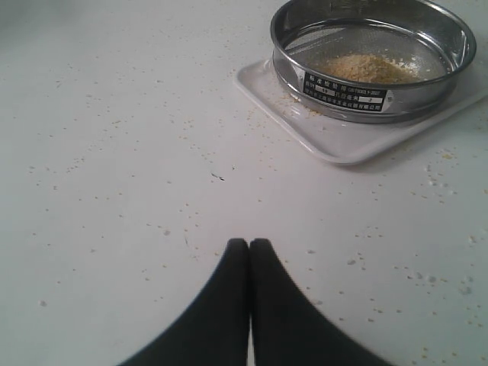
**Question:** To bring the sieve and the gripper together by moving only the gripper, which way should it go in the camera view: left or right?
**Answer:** right

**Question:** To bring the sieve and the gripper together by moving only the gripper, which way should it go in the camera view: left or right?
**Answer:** right

